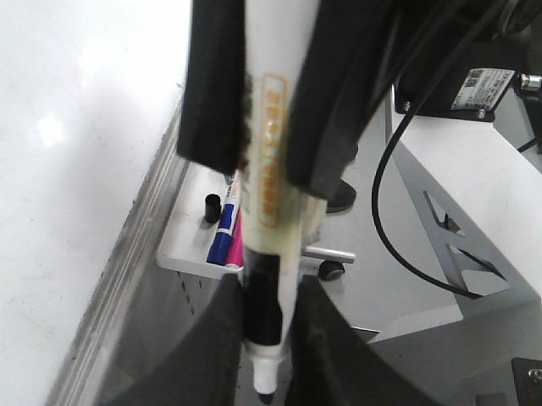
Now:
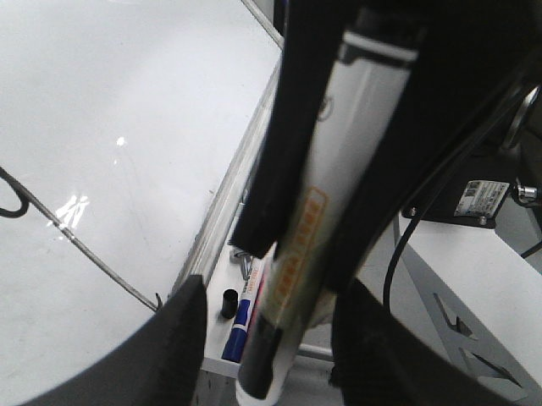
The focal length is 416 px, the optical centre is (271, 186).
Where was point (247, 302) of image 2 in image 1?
[231, 206]
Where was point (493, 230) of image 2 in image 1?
[491, 124]
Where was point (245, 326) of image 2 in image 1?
[229, 230]
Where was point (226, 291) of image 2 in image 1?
[208, 196]
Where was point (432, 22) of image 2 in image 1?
moved
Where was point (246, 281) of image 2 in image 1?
[229, 185]
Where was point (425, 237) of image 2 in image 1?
[419, 133]
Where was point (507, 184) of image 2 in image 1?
[512, 72]
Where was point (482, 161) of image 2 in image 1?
[487, 44]
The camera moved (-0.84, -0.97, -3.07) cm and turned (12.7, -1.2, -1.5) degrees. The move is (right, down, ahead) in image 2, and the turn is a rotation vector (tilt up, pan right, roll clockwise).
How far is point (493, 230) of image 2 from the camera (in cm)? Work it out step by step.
Match in image 1: (491, 124)
Lens distortion: small
Corrected for the turn = (491, 124) rotated by (-12.7, 1.2, 1.5) degrees = (501, 222)
Disparity in x = 501 - 493 = 8 px, too small to triangulate
Depth ≈ 44.2 cm
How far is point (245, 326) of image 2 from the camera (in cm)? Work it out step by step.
Match in image 1: (229, 230)
Lens distortion: small
Corrected for the turn = (229, 230) rotated by (-12.7, 1.2, 1.5) degrees = (234, 326)
Disparity in x = 234 - 245 = -11 px
Pixels from centre = 234 - 271 = -37 px
Depth = (focal length * move right - pixels from centre * move ahead) / disparity = (416 * (-0.84) - (-37) * (-3.07)) / (-11) = (-349.44 - 113.59) / (-11) = -463.03 / (-11) = 42.1 cm
